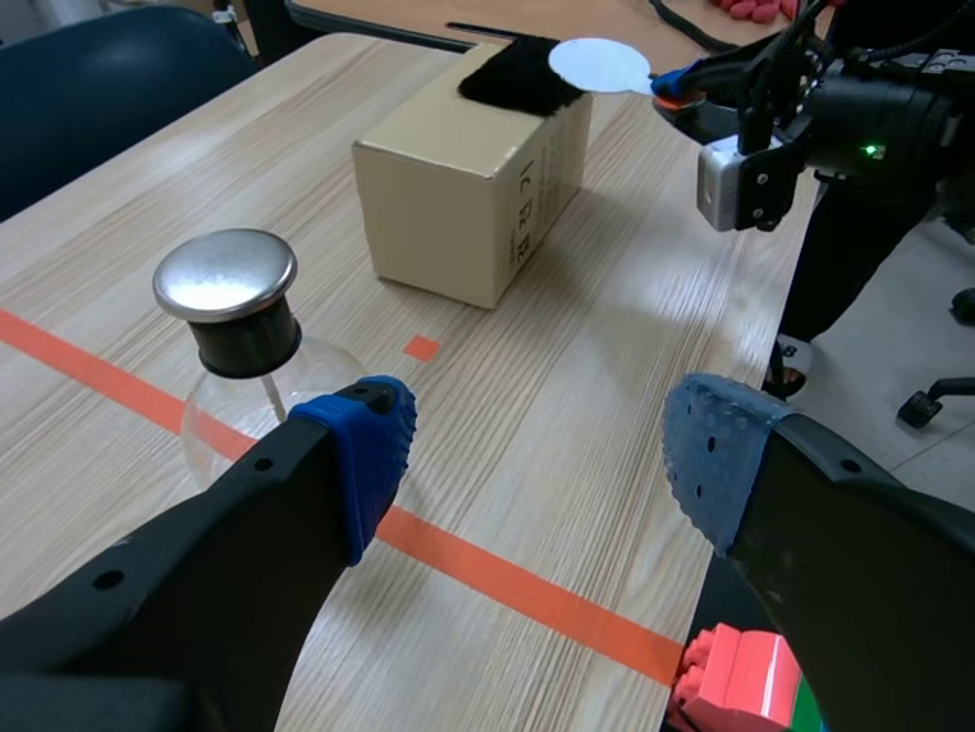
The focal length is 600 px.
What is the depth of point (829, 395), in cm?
136.4
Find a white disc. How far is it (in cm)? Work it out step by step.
Pixel: (594, 64)
Edges: (550, 64), (649, 67)
Size in pixels = sqrt((649 - 550)**2 + (67 - 64)**2) = 99 px
Actual size ~ 6.5 cm
Depth = focal length * actual size / size in pixels = 600 * 6.5 / 99 = 39.4 cm
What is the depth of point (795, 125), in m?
0.308
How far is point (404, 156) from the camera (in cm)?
35.4
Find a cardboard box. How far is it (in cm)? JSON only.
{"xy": [465, 182], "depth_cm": 34.7}
